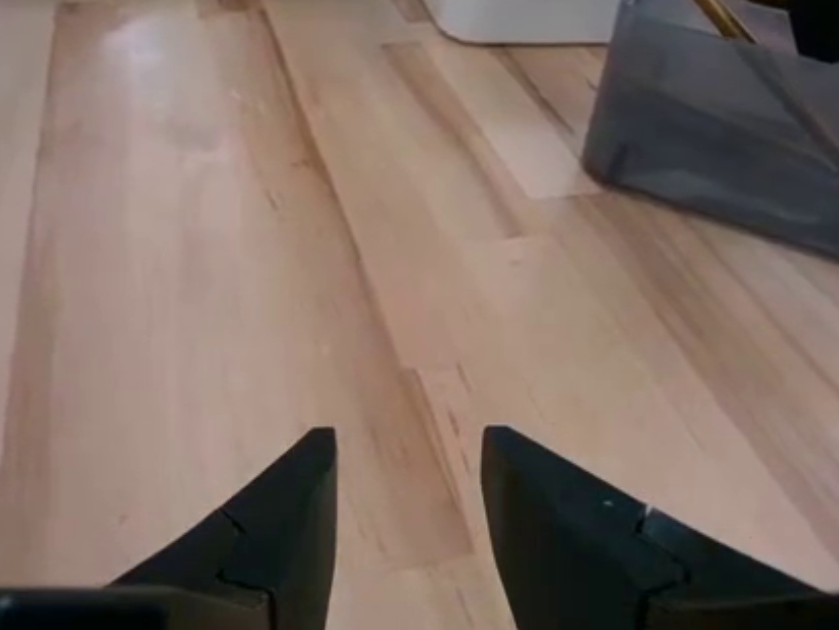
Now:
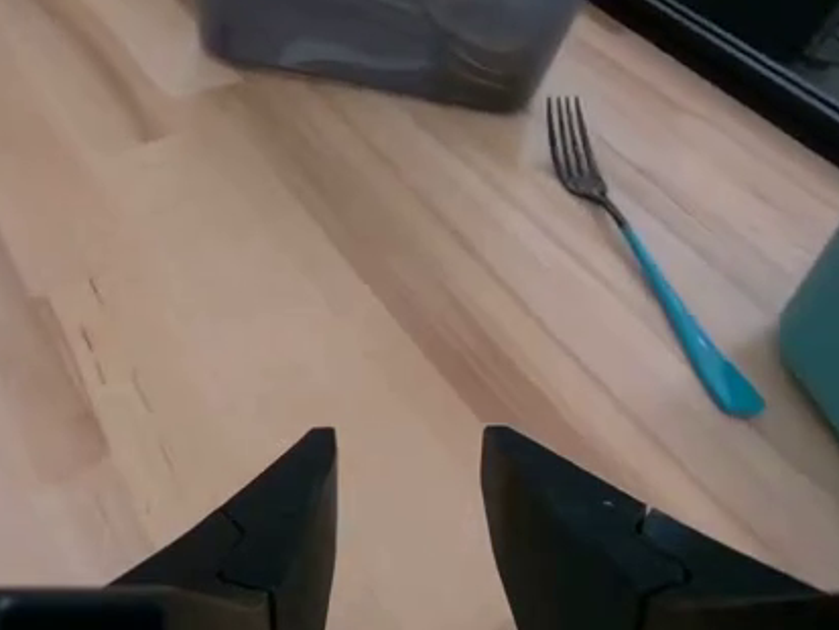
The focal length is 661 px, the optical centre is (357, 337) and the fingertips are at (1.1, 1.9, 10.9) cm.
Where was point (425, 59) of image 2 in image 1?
[820, 214]
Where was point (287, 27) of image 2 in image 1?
[669, 158]
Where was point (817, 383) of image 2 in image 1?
out of view
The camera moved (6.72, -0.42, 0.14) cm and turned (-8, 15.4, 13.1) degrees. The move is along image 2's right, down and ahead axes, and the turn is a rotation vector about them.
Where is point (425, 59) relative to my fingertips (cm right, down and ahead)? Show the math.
In image 1: (820, 214)
Lens distortion: small
Without the rotation = (820, 214) rotated by (8, -15.4, -13.1) degrees = (563, 63)
Parallax in x = 563 - 425 = 138 px
Pixels from centre = 563 - 357 = 206 px
Depth = (focal length · move right - pixels from centre · move ahead) / parallax = (661 · 6.72 - 206 · 0.14) / 138 = (4441.92 - 28.84) / 138 = 4413.08 / 138 = 32.0 cm
Right of the camera = (x - centre x) · depth / focal length = (425 - 357) · 32.0 / 661 = 3.3 cm
Down from the camera = (y - centre y) · depth / focal length = (59 - 337) · 32.0 / 661 = -13.5 cm
From the fingertips = (right, down, depth) - fingertips = (3.3, -13.5, 32.0) - (1.1, 1.9, 10.9) = (2.2, -15.4, 21.1) cm
Between the fingers? no
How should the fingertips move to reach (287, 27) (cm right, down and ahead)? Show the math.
In image 1: (669, 158)
Lens distortion: small
Without the rotation = (669, 158) rotated by (8, -15.4, -13.1) degrees = (427, 27)
Parallax in x = 427 - 287 = 140 px
Pixels from centre = 427 - 357 = 70 px
Depth = (focal length · move right - pixels from centre · move ahead) / parallax = (661 · 6.72 - 70 · 0.14) / 140 = (4441.92 - 9.8) / 140 = 4432.12 / 140 = 31.7 cm
Right of the camera = (x - centre x) · depth / focal length = (287 - 357) · 31.7 / 661 = -3.4 cm
Down from the camera = (y - centre y) · depth / focal length = (27 - 337) · 31.7 / 661 = -14.9 cm
From the fingertips = (right, down, depth) - fingertips = (-3.4, -14.9, 31.7) - (1.1, 1.9, 10.9) = (-4.5, -16.8, 20.8) cm
Between the fingers? no
